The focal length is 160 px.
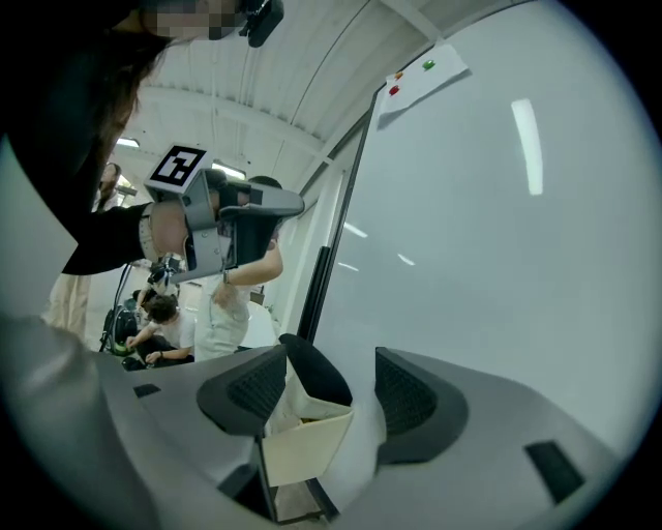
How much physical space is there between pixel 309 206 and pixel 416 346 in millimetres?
3077

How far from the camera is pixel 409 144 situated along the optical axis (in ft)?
0.515

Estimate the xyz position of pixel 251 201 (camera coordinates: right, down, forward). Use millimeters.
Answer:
(-91, -79, 163)

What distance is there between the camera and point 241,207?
15.9 centimetres

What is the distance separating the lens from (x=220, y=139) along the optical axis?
177.7 cm

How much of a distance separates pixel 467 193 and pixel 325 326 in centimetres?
22.0

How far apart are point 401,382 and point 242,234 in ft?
0.723

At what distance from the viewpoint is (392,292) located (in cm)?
14.0

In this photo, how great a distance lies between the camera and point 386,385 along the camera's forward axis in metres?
0.074

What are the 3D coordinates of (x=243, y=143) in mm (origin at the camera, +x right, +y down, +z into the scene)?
(-1363, -1983, 1882)

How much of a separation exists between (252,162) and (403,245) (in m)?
3.204

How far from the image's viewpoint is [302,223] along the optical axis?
3.000m

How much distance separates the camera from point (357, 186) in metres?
0.247

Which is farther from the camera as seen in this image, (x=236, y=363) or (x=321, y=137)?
(x=321, y=137)

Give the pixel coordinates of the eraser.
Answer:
[309,419]

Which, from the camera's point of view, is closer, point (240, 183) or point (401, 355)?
point (401, 355)

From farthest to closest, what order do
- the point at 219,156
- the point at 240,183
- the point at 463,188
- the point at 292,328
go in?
the point at 219,156
the point at 292,328
the point at 240,183
the point at 463,188

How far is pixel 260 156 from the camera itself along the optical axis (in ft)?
7.096
